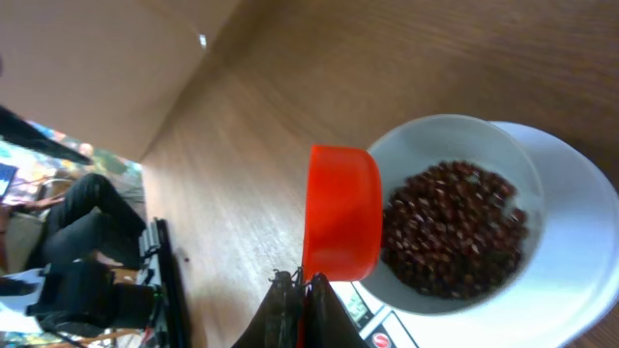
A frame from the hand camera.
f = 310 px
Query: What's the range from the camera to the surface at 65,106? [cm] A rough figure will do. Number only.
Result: 77
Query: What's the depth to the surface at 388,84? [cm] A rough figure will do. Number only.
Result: 36
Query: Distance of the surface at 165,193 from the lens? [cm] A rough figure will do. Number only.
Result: 69
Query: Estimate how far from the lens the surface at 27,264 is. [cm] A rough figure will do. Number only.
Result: 134
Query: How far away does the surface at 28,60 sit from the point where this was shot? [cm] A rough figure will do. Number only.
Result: 70
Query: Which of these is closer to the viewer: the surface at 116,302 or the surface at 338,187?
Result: surface at 338,187
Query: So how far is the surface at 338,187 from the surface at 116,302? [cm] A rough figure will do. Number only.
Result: 45
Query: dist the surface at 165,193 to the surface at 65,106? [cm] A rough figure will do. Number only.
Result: 36
